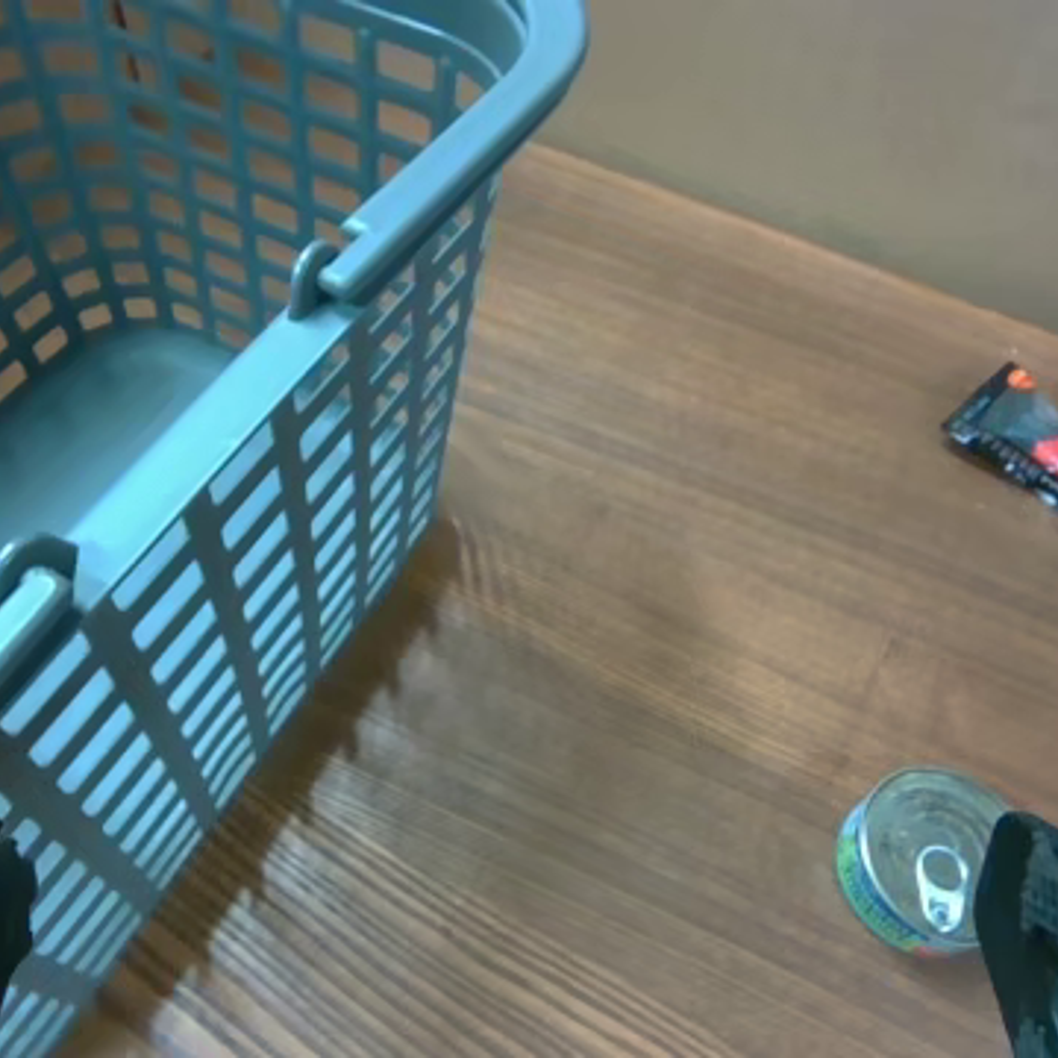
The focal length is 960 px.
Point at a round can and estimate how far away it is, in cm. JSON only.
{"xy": [918, 827], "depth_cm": 40.8}
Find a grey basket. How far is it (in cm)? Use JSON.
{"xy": [22, 260], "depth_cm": 47.5}
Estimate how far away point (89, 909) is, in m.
0.302
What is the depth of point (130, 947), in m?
0.396
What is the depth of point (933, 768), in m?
0.423
